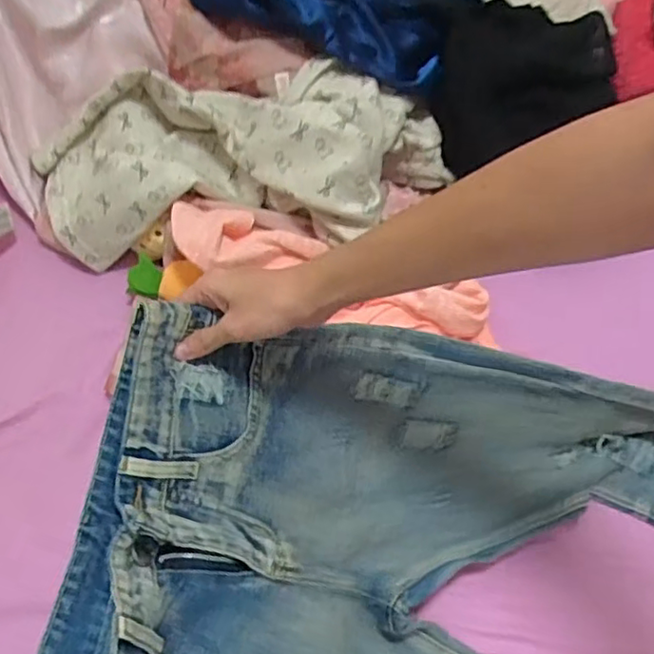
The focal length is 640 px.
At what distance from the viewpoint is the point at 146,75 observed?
702 mm

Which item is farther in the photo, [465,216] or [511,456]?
[511,456]

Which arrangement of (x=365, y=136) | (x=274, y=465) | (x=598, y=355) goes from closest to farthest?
(x=274, y=465) < (x=365, y=136) < (x=598, y=355)

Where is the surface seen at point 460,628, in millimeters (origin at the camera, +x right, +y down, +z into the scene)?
(124, 280, 592)

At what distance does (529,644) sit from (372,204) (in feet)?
1.50

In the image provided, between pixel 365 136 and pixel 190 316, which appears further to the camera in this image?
pixel 365 136

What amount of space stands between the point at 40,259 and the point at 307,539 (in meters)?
0.46

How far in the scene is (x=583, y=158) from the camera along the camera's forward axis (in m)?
0.33

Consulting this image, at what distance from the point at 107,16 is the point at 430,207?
22.89 inches

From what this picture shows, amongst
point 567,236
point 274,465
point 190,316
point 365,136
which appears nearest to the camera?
point 567,236

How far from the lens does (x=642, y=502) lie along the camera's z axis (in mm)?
657

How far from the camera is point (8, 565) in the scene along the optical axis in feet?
2.02

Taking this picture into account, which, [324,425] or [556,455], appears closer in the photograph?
[324,425]

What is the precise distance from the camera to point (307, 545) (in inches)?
21.38

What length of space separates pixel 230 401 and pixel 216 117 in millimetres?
350

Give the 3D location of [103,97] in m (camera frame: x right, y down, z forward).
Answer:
(-0.255, -0.261, 0.725)

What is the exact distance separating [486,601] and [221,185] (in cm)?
51.8

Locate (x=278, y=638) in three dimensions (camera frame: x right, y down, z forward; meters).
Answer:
(-0.038, 0.242, 0.494)

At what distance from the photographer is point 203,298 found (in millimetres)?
482

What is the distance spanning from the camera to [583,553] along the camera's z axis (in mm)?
639

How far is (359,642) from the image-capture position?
550 mm

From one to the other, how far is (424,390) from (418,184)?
0.28 meters

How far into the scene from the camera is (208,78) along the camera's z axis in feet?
2.31
